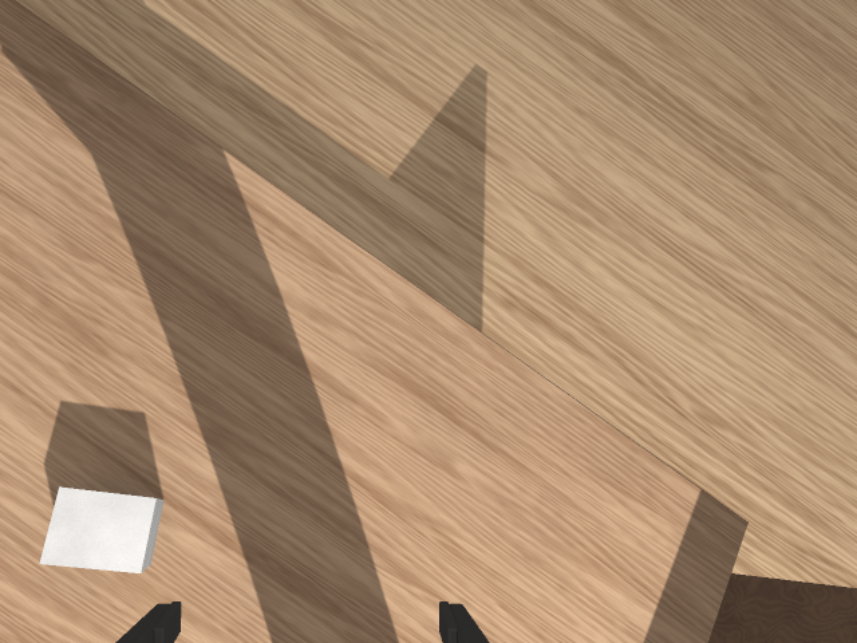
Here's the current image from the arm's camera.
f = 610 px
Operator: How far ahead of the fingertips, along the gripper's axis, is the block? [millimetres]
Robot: The block is 178 millimetres ahead.
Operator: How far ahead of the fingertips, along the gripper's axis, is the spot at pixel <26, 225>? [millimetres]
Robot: The spot at pixel <26, 225> is 271 millimetres ahead.
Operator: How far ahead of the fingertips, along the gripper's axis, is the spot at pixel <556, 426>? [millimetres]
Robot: The spot at pixel <556, 426> is 318 millimetres ahead.
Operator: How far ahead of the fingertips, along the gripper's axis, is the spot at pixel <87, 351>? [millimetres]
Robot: The spot at pixel <87, 351> is 258 millimetres ahead.
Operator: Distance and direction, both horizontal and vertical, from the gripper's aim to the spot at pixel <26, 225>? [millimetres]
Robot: Shift 217 millimetres left and 147 millimetres up.
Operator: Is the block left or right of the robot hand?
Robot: Easy: left.
